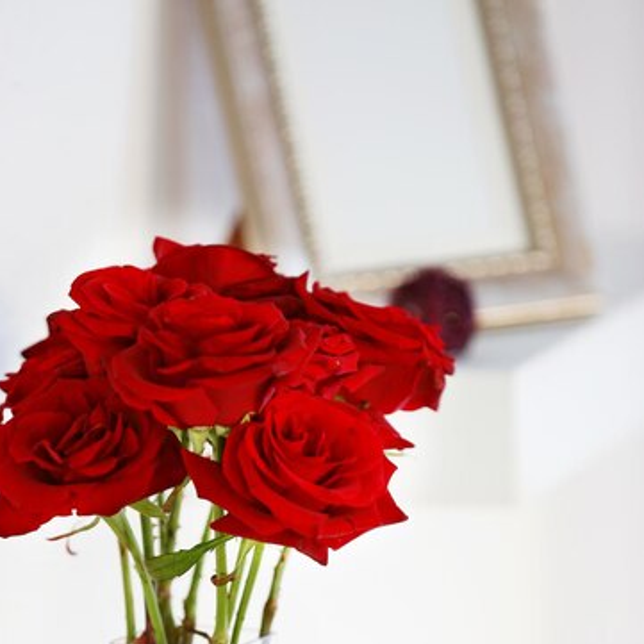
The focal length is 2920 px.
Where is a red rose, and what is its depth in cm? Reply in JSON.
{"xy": [300, 477], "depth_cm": 121.6}
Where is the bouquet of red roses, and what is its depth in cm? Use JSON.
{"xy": [264, 482], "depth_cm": 122.0}
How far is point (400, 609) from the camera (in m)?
1.974
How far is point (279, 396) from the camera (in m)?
1.239
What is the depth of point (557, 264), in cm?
168.6
